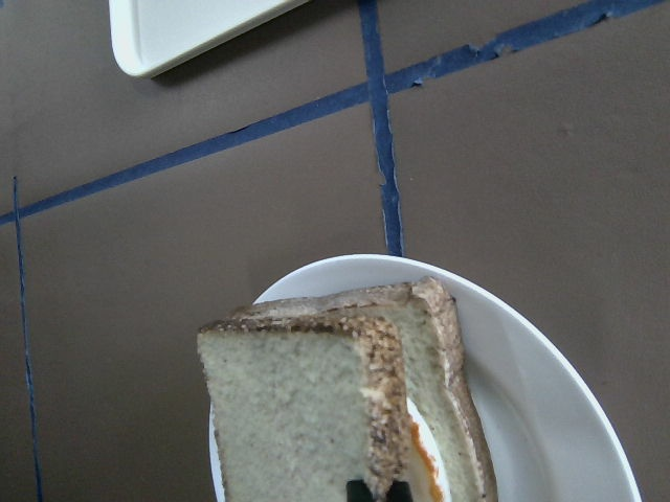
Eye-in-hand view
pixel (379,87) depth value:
9.2in
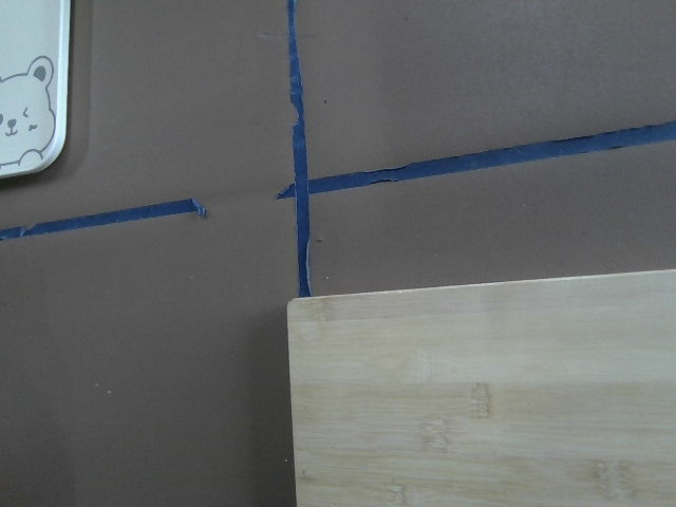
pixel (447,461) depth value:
10.6in
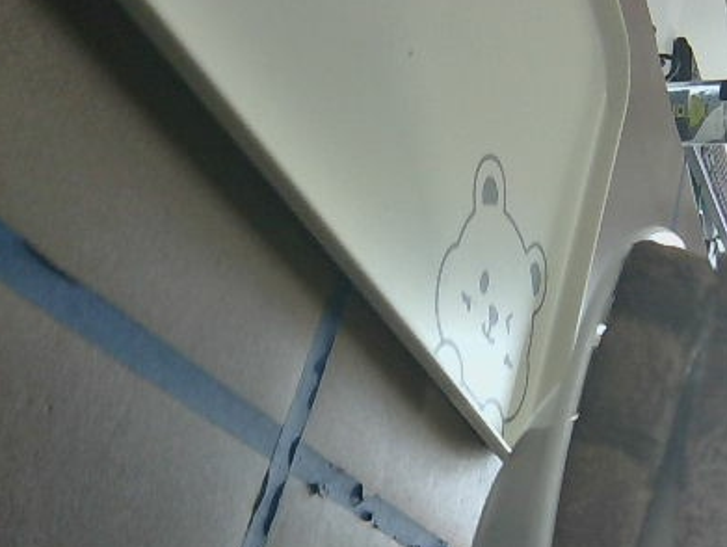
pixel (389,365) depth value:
12.2in
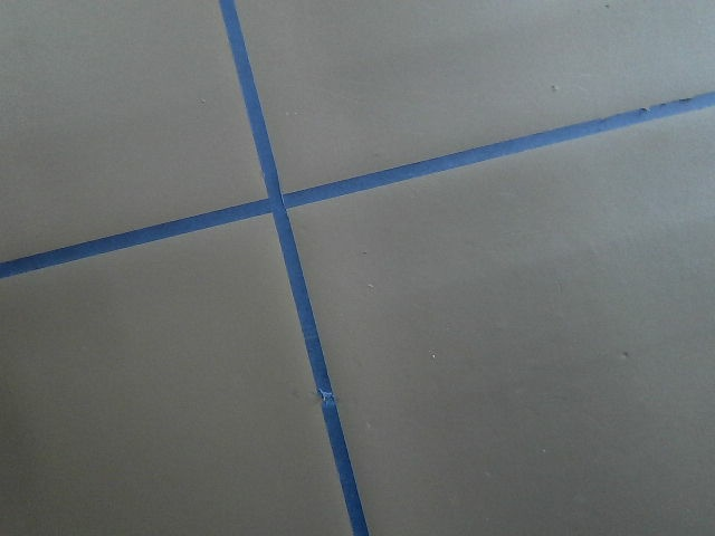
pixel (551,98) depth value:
14.5in
